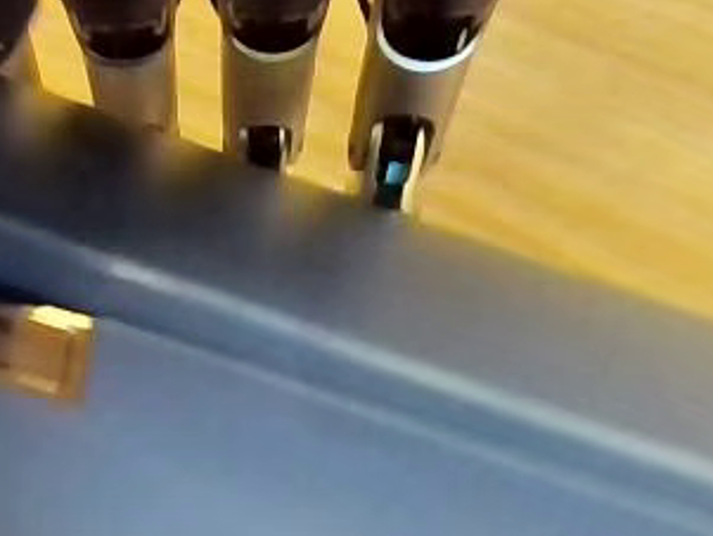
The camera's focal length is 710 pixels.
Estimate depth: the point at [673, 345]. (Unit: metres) Approximately 0.116 m
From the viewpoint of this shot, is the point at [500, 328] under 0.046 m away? Nope
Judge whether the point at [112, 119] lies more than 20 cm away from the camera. Nope
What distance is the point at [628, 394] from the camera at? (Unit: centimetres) Approximately 9.9 cm
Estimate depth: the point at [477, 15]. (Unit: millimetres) Approximately 121 mm
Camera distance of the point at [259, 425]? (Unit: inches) Approximately 3.3 in
